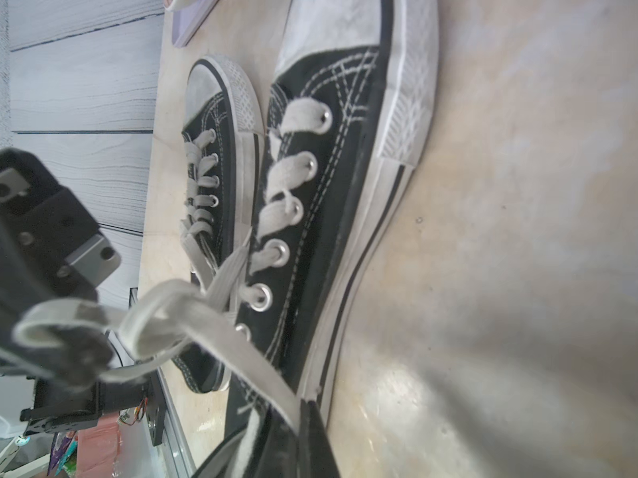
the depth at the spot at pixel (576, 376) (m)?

about 0.074 metres

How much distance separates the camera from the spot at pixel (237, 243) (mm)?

about 179 millimetres

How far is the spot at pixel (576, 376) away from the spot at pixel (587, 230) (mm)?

about 36 millimetres

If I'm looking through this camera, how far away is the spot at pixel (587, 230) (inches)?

about 3.0 inches

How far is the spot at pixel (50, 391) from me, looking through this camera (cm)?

about 31.0 centimetres

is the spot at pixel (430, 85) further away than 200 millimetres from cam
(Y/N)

N

